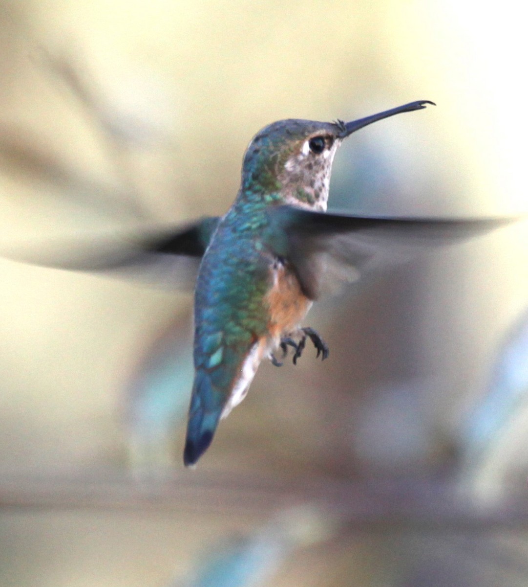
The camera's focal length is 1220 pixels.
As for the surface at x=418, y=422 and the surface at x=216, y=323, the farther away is the surface at x=418, y=422.
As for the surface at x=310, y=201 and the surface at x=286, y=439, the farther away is the surface at x=286, y=439.
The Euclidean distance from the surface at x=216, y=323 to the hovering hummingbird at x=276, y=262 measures 1.5 centimeters.
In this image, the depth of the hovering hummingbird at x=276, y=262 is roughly 22.0 centimeters.
